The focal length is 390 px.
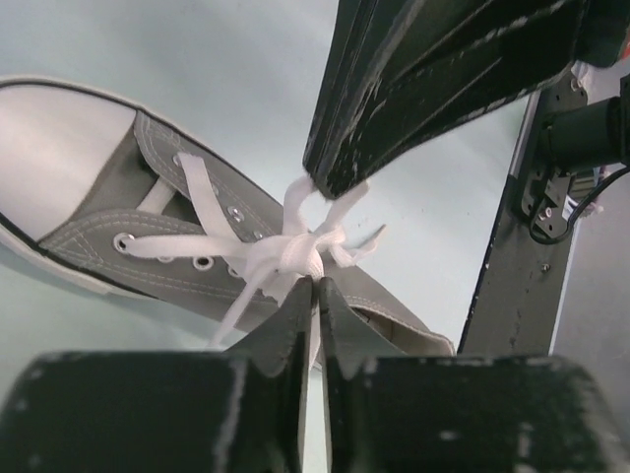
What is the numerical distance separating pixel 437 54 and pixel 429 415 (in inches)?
3.81

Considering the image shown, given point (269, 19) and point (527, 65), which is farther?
point (269, 19)

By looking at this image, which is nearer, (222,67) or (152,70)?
(152,70)

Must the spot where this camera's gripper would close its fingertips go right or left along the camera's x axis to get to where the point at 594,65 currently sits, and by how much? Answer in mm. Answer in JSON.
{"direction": "right", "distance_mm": 79}

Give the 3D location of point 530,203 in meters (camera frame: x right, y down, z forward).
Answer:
(0.208, -0.035, 0.376)

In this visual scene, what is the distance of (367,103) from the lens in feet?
0.33

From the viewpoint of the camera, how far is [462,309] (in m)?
0.33

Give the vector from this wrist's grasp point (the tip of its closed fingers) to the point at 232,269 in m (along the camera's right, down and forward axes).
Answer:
(-0.037, -0.004, 0.027)

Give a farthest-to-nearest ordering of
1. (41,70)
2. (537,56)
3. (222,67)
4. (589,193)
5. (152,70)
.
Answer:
(589,193)
(222,67)
(152,70)
(41,70)
(537,56)

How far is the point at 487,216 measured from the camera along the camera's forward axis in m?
0.36

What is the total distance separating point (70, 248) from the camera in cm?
15.5

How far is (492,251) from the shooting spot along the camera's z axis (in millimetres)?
356

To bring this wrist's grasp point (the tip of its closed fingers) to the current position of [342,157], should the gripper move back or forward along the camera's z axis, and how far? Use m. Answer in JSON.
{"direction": "back", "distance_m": 0.040}

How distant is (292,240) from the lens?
14.6 centimetres

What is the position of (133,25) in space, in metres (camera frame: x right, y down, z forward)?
(-0.102, -0.119, 0.211)

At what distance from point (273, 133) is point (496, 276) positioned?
0.805 feet

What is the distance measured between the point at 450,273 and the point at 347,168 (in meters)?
0.24

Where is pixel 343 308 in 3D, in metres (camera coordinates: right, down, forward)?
(0.007, 0.019, 0.108)

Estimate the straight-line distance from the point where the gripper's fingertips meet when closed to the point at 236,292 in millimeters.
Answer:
49

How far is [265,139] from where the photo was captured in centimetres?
24.7

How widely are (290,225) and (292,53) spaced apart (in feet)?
0.55

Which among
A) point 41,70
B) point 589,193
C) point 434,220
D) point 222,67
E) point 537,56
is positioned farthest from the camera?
point 589,193

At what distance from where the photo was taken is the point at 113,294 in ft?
0.61

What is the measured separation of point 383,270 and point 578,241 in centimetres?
28.9

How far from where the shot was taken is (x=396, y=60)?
0.10 m

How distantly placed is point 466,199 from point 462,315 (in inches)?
4.06

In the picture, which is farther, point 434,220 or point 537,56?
point 434,220
